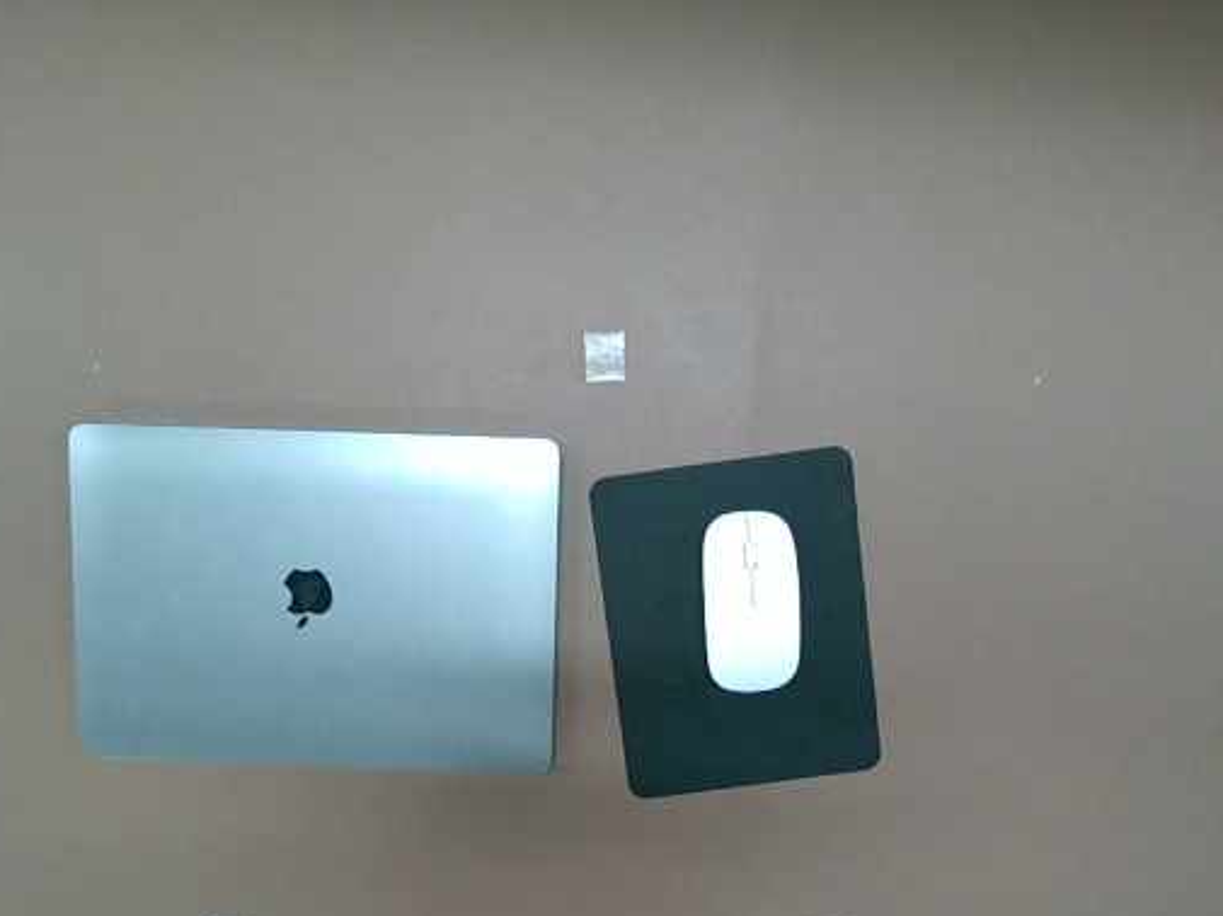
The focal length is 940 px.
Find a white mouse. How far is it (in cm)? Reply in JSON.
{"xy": [749, 546], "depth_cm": 58.5}
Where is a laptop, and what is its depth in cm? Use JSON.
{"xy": [320, 599], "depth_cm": 58.4}
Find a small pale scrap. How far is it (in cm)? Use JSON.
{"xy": [604, 345], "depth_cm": 57.3}
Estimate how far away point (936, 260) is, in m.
0.564
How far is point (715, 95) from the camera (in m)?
0.554
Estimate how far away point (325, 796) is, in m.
0.610
